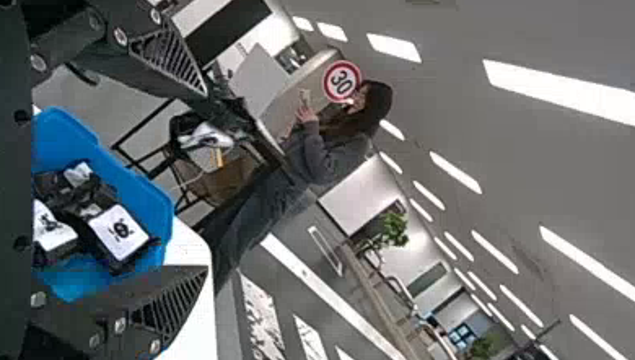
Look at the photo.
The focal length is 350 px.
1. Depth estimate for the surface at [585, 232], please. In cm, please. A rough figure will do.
327 centimetres
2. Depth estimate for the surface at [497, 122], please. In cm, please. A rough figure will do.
337 centimetres
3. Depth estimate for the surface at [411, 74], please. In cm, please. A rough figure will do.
426 centimetres
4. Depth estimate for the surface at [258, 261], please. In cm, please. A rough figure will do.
343 centimetres
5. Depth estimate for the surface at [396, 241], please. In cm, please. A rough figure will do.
819 centimetres
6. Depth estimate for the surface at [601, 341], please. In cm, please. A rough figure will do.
444 centimetres
